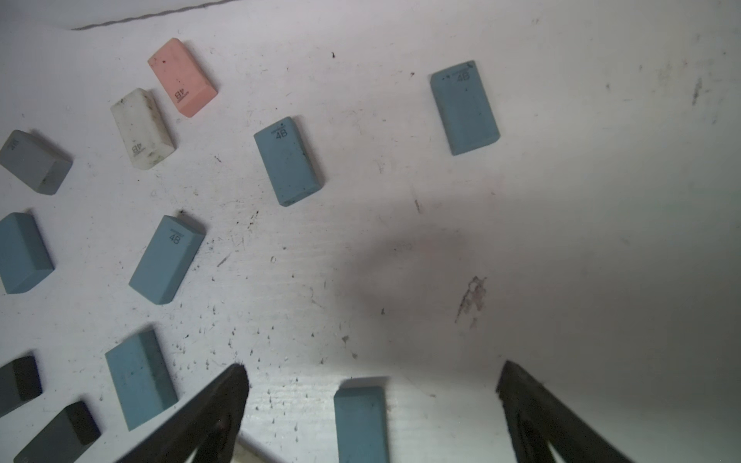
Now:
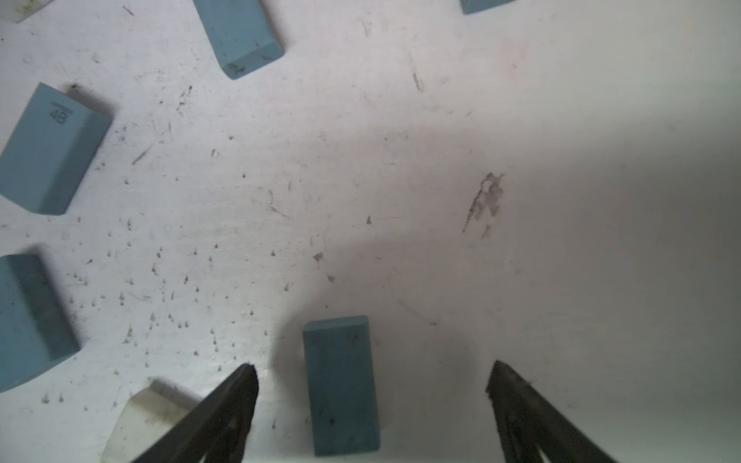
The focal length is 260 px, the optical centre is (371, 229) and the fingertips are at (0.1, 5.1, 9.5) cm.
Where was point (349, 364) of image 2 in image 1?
[367, 426]
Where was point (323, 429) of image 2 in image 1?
out of view
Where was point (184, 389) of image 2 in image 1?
[248, 436]
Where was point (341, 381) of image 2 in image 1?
[362, 439]
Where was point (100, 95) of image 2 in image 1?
[198, 218]
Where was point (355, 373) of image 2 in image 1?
[372, 433]
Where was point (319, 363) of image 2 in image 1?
[345, 422]
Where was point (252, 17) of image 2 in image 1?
[301, 169]
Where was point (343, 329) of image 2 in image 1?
[364, 396]
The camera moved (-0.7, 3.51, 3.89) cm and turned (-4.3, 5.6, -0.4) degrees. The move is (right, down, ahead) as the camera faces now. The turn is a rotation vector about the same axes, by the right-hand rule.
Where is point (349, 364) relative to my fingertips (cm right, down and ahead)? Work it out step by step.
Same point in image 1: (367, 426)
Lens distortion: small, but non-square pixels can throw off triangulation
Depth by eye ~ 9.6 cm
Right of the camera ~ -0.8 cm
Down from the camera ~ 4.7 cm
From the fingertips = (right, down, depth) - fingertips = (-0.8, 4.7, 9.6) - (0.1, 5.1, 9.5) = (-0.9, -0.4, 0.1) cm
Would the fingertips close on that exact spot? yes
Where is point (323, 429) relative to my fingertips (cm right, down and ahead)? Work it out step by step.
Same point in image 1: out of view, so can't triangulate
Depth by eye ~ 9.6 cm
Right of the camera ~ -1.8 cm
Down from the camera ~ 6.9 cm
From the fingertips = (right, down, depth) - fingertips = (-1.8, 6.9, 9.6) - (0.1, 5.1, 9.5) = (-1.9, 1.8, 0.1) cm
Would the fingertips close on that exact spot? maybe
